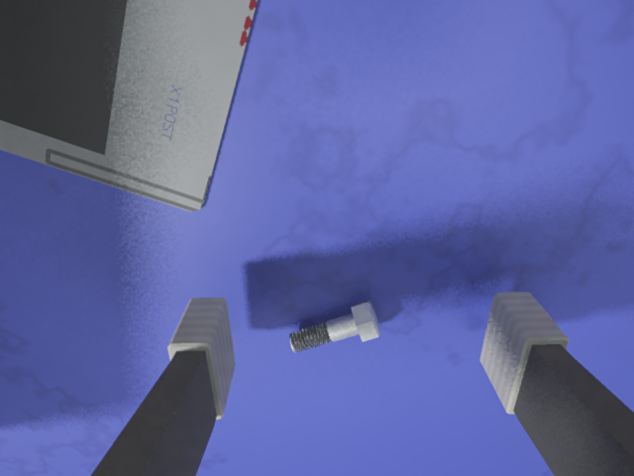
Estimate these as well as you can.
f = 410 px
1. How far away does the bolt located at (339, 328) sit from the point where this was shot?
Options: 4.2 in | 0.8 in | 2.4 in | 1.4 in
4.2 in
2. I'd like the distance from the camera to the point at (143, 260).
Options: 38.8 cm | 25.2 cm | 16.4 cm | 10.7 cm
10.7 cm
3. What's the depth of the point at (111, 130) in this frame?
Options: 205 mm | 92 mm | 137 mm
92 mm
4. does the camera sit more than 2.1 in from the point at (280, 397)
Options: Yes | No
Yes
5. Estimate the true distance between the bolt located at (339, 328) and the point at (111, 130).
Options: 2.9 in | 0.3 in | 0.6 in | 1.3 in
2.9 in
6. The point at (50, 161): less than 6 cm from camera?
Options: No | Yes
No
